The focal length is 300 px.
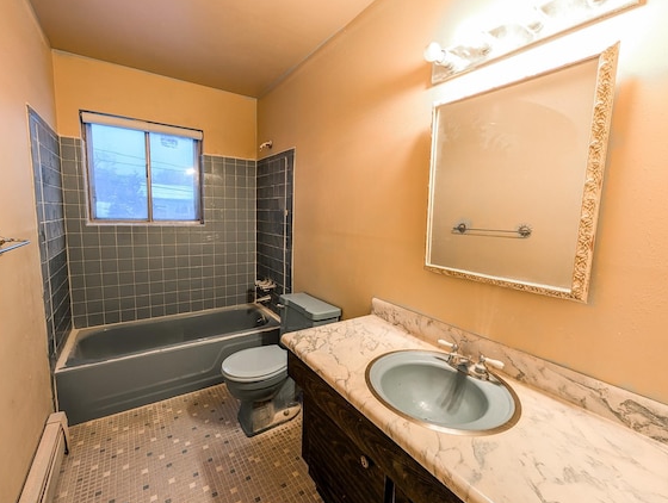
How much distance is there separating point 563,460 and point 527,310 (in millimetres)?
458

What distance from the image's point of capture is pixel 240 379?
1709 millimetres

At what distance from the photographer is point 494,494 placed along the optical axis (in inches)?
24.5

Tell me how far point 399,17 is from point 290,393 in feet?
7.55

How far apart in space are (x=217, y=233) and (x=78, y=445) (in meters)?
1.84

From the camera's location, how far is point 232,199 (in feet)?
9.79

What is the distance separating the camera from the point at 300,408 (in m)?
2.05

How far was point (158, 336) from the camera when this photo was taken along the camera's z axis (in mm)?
2675

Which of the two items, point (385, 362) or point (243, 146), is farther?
point (243, 146)

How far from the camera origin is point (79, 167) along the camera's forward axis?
2.31 m

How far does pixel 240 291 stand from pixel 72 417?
159 centimetres

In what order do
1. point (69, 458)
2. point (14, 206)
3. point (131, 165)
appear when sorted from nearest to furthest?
1. point (14, 206)
2. point (69, 458)
3. point (131, 165)

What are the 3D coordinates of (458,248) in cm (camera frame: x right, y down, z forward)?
(51, -1, 124)

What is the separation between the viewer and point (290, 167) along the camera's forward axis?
7.98ft

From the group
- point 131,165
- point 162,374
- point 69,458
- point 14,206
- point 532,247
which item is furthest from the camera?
point 131,165

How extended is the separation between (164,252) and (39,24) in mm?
1714

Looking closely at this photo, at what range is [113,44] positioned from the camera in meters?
2.00

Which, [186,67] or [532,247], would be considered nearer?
[532,247]

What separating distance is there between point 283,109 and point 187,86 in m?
0.93

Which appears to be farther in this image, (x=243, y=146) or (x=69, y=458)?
(x=243, y=146)

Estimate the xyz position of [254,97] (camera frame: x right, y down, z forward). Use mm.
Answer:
(-801, -1546, 2932)

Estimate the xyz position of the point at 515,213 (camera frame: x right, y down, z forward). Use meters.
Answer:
(0.64, -0.13, 1.07)

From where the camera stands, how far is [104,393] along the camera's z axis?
190 cm
